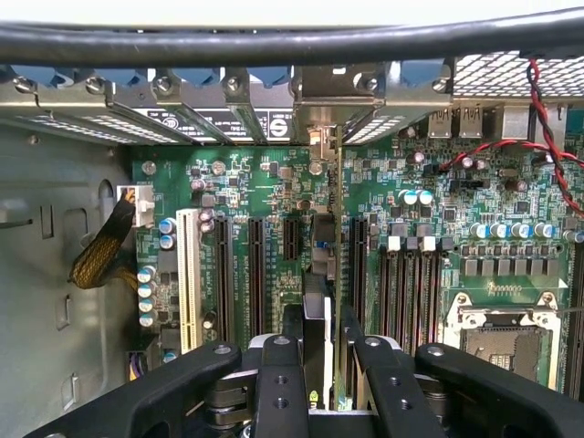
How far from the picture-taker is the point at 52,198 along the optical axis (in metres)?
0.154

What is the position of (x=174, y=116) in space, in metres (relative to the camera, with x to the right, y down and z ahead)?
(-0.044, -0.040, 0.135)

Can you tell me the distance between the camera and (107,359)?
200 millimetres

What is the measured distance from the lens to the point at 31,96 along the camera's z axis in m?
0.103

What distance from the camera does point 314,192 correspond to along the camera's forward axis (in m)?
0.218

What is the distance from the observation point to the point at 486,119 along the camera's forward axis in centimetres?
20.3

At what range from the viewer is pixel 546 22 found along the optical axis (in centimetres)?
6.5

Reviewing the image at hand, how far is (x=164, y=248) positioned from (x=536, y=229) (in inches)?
9.01

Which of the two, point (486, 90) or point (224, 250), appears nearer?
point (486, 90)

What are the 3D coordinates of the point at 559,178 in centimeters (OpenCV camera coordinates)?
(8.5, -1.4, 11.3)

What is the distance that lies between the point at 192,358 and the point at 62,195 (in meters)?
0.110

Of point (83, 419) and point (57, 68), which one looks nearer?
point (83, 419)

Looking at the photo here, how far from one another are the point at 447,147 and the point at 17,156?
0.214 metres

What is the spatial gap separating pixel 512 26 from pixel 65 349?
0.198 metres

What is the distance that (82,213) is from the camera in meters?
0.177

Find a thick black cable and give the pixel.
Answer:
[273, 42]

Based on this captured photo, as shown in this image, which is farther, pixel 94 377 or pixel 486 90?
pixel 94 377

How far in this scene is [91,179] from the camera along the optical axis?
18.5 centimetres
